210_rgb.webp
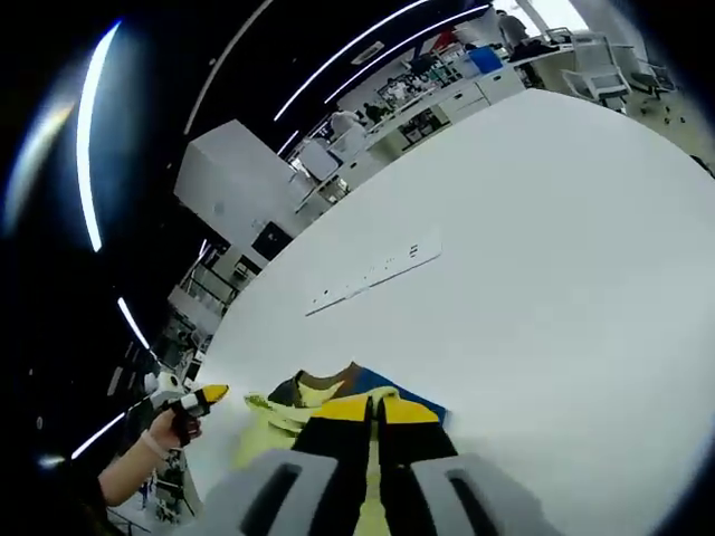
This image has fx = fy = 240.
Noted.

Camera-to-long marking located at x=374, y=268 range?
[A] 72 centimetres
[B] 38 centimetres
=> [B] 38 centimetres
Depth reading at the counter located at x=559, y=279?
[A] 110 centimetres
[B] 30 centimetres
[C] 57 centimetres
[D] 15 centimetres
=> [D] 15 centimetres
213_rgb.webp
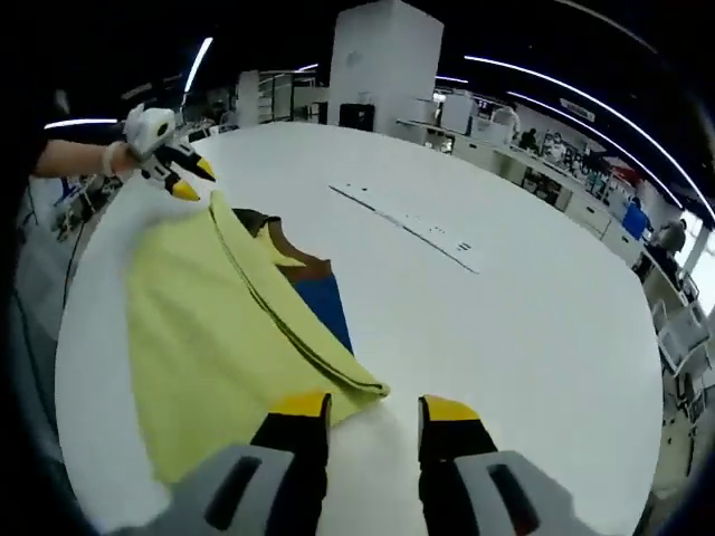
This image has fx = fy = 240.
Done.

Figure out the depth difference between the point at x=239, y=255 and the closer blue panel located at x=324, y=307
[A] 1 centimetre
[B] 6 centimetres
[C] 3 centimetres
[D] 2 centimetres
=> [C] 3 centimetres
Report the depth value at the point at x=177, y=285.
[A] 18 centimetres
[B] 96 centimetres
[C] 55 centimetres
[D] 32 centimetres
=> [A] 18 centimetres
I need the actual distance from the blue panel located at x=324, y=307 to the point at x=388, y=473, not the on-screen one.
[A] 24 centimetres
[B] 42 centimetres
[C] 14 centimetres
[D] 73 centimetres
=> [C] 14 centimetres
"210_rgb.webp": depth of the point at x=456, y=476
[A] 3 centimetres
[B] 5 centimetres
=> [B] 5 centimetres
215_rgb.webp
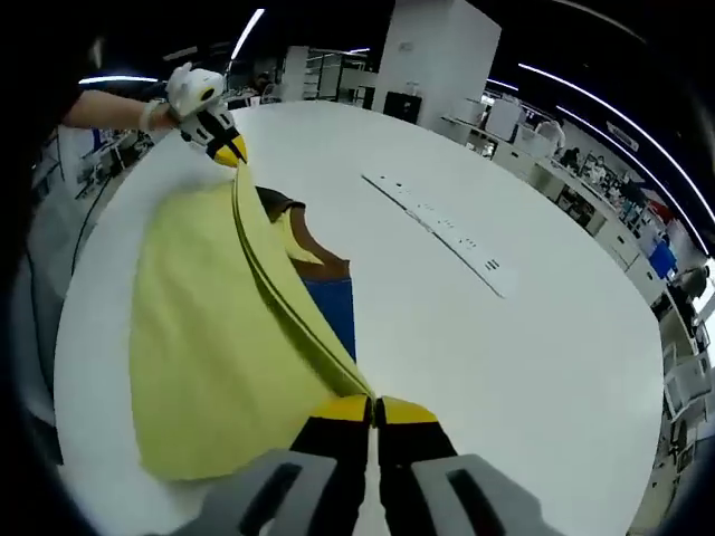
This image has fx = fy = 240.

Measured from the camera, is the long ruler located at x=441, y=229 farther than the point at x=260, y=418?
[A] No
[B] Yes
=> [B] Yes
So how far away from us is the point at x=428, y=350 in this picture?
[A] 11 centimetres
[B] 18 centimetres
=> [B] 18 centimetres
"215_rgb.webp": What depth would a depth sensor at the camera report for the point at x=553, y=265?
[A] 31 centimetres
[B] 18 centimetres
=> [A] 31 centimetres
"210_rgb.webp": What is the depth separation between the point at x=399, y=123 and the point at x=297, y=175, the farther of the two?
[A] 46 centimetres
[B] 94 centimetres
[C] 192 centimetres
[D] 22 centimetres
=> [A] 46 centimetres
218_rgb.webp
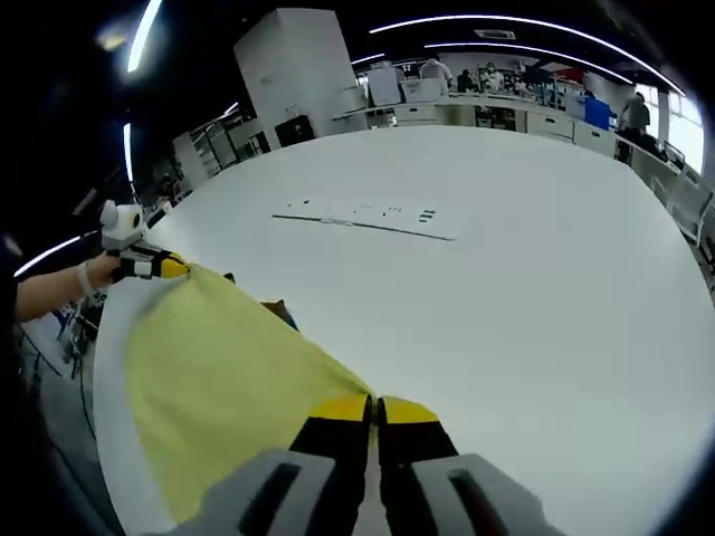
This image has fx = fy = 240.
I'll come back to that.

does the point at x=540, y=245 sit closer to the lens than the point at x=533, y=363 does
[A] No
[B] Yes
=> [A] No
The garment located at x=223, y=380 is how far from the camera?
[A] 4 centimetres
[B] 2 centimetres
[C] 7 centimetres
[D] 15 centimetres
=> [D] 15 centimetres
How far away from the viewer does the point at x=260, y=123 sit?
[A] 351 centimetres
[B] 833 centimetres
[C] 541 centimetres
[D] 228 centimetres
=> [D] 228 centimetres
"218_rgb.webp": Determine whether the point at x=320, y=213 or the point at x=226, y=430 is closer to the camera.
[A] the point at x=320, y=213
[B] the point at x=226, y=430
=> [B] the point at x=226, y=430
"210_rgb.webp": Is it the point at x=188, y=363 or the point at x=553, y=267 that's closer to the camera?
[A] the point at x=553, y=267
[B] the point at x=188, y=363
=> [A] the point at x=553, y=267
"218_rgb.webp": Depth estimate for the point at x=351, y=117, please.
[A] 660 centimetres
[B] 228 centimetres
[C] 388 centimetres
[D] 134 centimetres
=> [B] 228 centimetres
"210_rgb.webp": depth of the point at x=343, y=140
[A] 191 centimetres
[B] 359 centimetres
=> [A] 191 centimetres
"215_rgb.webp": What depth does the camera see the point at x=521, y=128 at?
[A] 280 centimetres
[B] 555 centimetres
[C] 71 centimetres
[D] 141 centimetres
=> [D] 141 centimetres
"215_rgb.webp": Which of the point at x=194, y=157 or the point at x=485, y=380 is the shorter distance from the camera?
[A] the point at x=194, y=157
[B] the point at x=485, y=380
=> [B] the point at x=485, y=380
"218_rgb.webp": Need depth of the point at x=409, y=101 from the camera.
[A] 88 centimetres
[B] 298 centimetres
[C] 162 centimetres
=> [C] 162 centimetres
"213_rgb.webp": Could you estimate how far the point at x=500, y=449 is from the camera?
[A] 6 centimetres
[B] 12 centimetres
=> [B] 12 centimetres
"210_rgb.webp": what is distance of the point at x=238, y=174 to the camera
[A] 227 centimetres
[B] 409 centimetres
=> [A] 227 centimetres
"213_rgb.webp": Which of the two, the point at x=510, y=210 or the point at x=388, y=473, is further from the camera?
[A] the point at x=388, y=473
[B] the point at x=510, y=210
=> [B] the point at x=510, y=210
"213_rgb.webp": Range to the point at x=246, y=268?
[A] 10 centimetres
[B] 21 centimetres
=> [B] 21 centimetres
